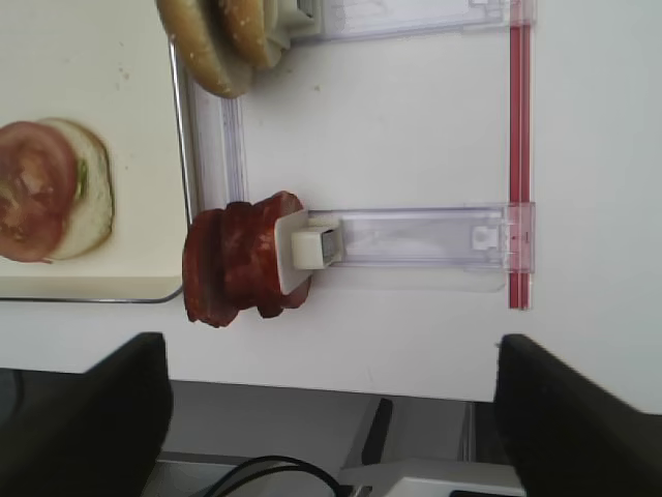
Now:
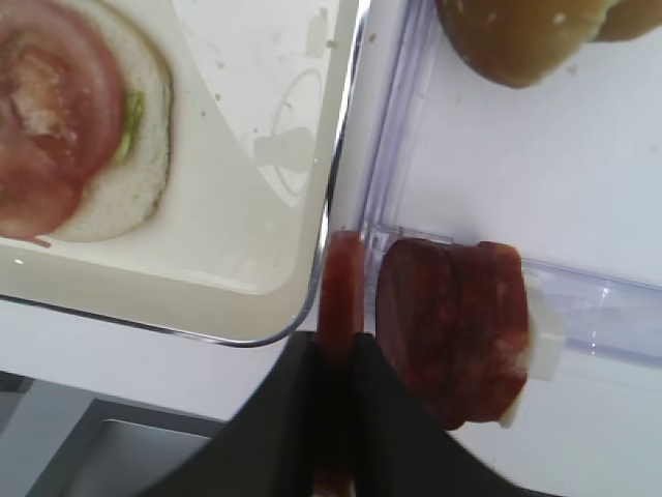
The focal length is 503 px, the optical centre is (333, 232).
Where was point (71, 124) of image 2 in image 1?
[50, 183]
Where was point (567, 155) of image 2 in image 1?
[331, 138]
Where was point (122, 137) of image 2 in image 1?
[77, 185]
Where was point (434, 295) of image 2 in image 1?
[232, 222]
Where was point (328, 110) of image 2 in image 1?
[190, 147]
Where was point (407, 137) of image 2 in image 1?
[238, 151]
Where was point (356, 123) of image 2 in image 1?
[209, 151]
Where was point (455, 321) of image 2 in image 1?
[242, 233]
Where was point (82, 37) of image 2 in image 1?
[50, 136]
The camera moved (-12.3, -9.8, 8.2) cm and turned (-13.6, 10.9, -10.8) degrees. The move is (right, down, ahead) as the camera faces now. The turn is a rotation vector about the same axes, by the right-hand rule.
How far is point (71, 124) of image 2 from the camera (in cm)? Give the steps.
Same point in image 1: (50, 183)
Lens distortion: small
Without the rotation = (50, 183) rotated by (13.6, -10.9, 10.8) degrees = (-90, -36)
Disparity in x = -90 − 71 = -161 px
Pixels from centre = -90 − 333 = -423 px
Depth = (focal length × move right − pixels from centre × move ahead) ÷ disparity = (503 × (-12.3) − (-423) × 8.2) ÷ (-161) = (-6186.9 − (-3468.6)) ÷ (-161) = -2718.3 ÷ (-161) = 16.9 cm
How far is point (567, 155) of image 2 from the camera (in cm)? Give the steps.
Same point in image 1: (331, 138)
Lens distortion: small
Without the rotation = (331, 138) rotated by (13.6, -10.9, 10.8) degrees = (262, -4)
Disparity in x = 262 − 567 = -305 px
Pixels from centre = 262 − 333 = -71 px
Depth = (focal length × move right − pixels from centre × move ahead) ÷ disparity = (503 × (-12.3) − (-71) × 8.2) ÷ (-305) = (-6186.9 − (-582.2)) ÷ (-305) = -5604.7 ÷ (-305) = 18.4 cm
